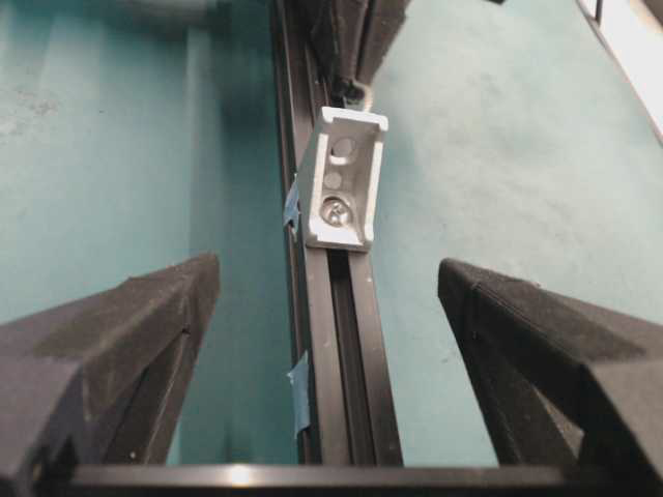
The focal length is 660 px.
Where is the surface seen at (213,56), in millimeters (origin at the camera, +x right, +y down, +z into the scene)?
(-46, -81, 284)

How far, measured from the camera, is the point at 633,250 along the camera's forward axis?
0.28m

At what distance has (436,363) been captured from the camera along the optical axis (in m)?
0.21

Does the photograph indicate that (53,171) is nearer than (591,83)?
Yes

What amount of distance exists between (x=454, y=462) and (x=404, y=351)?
0.04m

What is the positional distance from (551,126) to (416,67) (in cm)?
7.1

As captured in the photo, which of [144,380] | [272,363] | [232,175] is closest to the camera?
[144,380]

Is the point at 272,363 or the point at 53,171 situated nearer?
the point at 272,363

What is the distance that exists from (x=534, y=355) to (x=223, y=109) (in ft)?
0.60

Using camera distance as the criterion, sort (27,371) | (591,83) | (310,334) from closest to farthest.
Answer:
(27,371), (310,334), (591,83)

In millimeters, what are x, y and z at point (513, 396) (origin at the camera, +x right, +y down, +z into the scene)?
(39, 31, 132)

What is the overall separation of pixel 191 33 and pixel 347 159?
136mm

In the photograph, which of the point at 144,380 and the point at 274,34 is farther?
the point at 274,34

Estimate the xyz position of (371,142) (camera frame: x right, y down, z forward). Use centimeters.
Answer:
(1.4, -2.9, 18.5)

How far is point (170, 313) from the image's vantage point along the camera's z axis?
5.08 inches

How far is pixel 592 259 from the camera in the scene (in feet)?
0.87

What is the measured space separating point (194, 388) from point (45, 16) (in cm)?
17.6

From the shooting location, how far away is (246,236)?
0.740 feet

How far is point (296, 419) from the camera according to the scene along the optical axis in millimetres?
166

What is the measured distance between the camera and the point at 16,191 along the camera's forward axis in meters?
0.21

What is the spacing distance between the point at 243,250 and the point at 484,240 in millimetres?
96

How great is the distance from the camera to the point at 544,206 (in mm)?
280

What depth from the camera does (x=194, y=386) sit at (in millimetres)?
185
